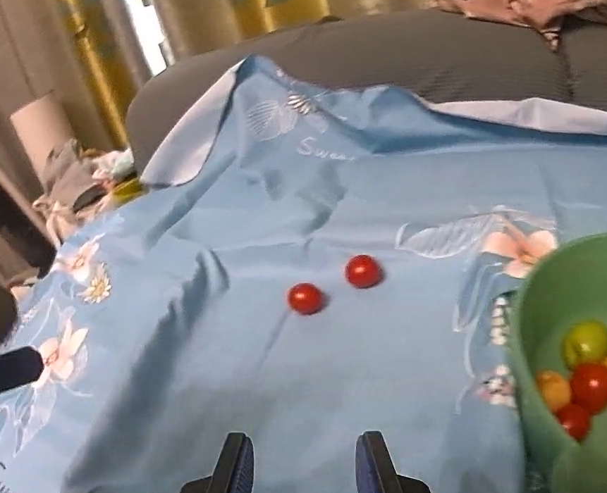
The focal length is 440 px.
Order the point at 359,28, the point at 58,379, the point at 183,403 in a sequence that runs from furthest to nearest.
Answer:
1. the point at 359,28
2. the point at 58,379
3. the point at 183,403

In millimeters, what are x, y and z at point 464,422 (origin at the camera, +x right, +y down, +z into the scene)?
(95, 100, 227)

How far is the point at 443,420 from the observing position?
0.796ft

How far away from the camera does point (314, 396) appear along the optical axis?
28.9cm

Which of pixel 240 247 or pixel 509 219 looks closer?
pixel 509 219

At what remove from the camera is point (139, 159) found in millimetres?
792

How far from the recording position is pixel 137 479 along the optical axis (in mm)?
255

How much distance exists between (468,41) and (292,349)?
0.522 metres

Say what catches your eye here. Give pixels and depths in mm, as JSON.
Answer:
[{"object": "tomatoes", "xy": [362, 272], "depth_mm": 367}]

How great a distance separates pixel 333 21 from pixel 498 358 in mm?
705

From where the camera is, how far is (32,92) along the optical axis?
1185 mm

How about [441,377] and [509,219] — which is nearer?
[441,377]

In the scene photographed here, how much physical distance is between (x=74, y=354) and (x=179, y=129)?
1.438 ft

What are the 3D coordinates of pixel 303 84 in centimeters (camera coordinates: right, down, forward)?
(0.0, -23.1, 58.5)

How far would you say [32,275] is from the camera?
158.5 cm

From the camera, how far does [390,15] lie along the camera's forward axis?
2.118ft

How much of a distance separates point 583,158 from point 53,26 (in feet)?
4.663

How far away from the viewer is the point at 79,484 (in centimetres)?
23.1
